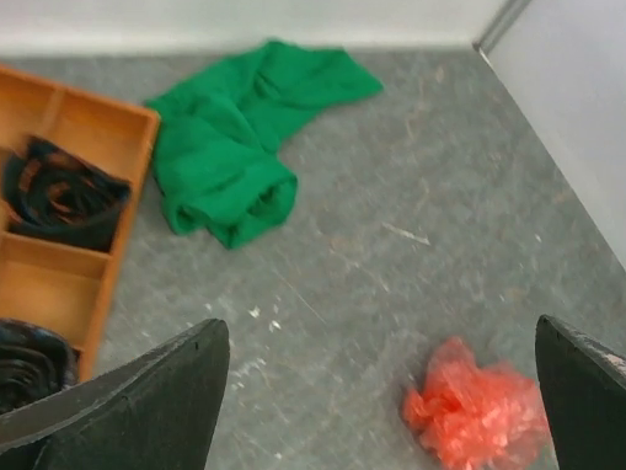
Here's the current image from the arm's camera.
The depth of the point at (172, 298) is 52.9 cm.
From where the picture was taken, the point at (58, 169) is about 49.7 cm away.
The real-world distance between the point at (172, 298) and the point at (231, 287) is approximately 5.8 cm.
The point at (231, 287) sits 55.6 cm from the camera.
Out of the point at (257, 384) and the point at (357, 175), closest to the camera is the point at (257, 384).
